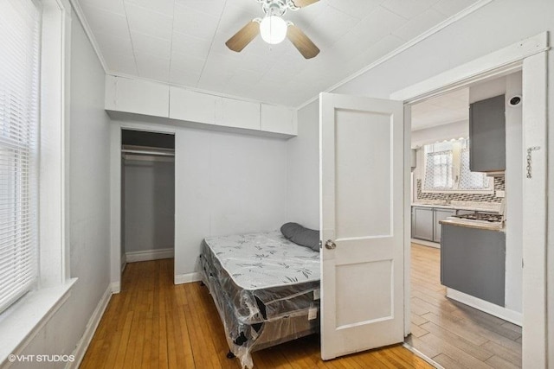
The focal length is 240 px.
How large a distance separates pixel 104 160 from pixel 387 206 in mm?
2995

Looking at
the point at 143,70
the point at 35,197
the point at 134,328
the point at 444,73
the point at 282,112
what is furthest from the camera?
the point at 282,112

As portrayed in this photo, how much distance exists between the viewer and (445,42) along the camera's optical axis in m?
1.85

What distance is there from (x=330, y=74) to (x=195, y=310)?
10.0 feet

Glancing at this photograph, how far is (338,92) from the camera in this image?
2984mm

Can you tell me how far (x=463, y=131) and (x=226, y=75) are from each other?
194 inches

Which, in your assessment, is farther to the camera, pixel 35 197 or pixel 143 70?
pixel 143 70

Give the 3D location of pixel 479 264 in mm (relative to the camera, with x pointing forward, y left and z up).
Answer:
(2662, -2240, -892)

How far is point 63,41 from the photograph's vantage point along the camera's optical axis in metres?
1.48

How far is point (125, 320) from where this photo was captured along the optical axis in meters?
2.40

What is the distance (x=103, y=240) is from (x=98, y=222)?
1.20 ft

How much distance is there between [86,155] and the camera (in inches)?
79.0

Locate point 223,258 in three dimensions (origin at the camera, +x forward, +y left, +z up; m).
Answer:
(2.51, 0.56, -0.78)

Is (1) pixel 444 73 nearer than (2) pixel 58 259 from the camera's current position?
No

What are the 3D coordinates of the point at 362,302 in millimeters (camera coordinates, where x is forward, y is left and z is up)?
(1974, -700, -967)

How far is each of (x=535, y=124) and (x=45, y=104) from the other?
2.87m

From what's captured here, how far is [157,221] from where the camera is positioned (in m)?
4.51

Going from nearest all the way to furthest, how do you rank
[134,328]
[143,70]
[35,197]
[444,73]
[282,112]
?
[35,197]
[444,73]
[134,328]
[143,70]
[282,112]

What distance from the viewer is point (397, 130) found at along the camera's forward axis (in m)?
2.09

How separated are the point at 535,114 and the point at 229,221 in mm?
3363

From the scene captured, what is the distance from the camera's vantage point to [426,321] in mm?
2430

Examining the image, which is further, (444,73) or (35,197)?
(444,73)

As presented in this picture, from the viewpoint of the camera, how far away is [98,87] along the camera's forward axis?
243 centimetres
